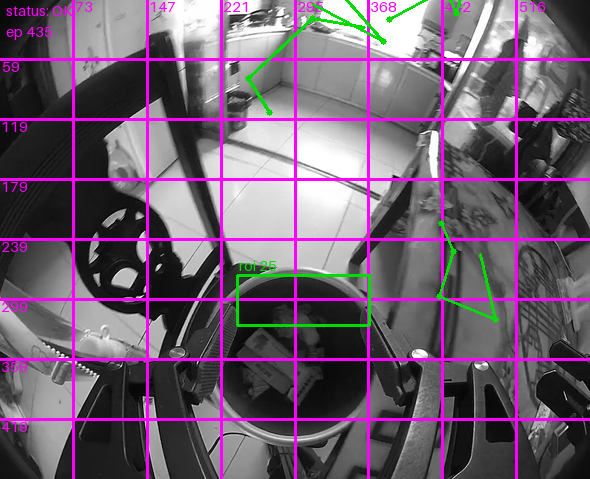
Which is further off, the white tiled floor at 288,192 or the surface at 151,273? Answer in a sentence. Comparing the surface at 151,273 and the white tiled floor at 288,192, the more distant object is the white tiled floor at 288,192.
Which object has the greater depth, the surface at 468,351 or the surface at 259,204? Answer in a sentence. Between the surface at 468,351 and the surface at 259,204, the greater distance from the camera belongs to the surface at 259,204.
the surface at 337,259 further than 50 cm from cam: Yep
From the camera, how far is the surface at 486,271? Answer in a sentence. The range from the camera to the surface at 486,271 is 28.5 cm.
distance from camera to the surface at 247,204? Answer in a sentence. The surface at 247,204 lies at roughly 122.5 cm from the camera.
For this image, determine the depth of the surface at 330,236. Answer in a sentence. The camera is separated from the surface at 330,236 by 120.1 cm.
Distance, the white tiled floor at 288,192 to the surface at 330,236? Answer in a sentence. Measured in 3D, the distance from the white tiled floor at 288,192 to the surface at 330,236 is 37.0 cm.
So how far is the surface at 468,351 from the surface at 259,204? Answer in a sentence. Measured in 3D, the distance from the surface at 468,351 to the surface at 259,204 is 117.9 cm.
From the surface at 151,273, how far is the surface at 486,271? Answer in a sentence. distance from the surface at 151,273 to the surface at 486,271 is roughly 56.1 cm
